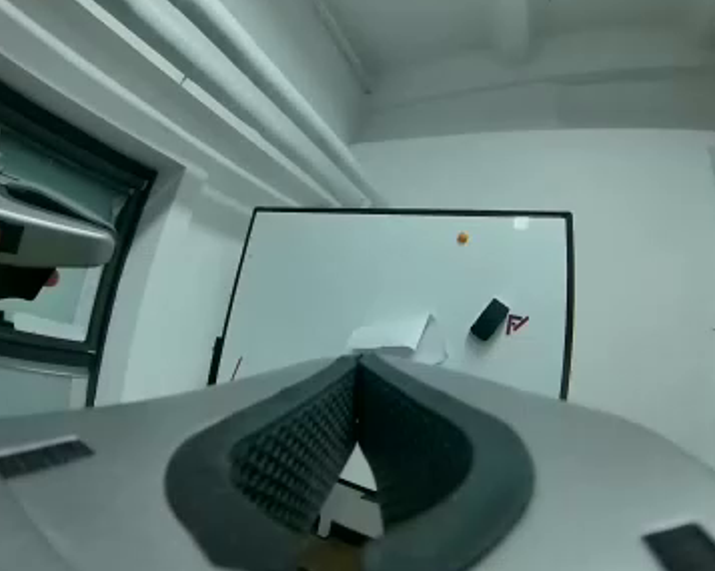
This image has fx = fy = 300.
Q: Tell me the distance from the viewpoint to the spot at [317, 109].
A: approx. 1758 mm
Q: Quick one: the spot at [155, 263] nearer the lens than the spot at [209, 193]?
A: yes
Q: Which is closer to the camera if you compare the spot at [357, 397] and the spot at [277, 193]?
A: the spot at [357, 397]
Q: How far away from the viewer does the spot at [277, 281] sit?
A: approx. 1152 mm
Q: Tell me the distance from the viewpoint to the spot at [533, 261].
A: approx. 799 mm
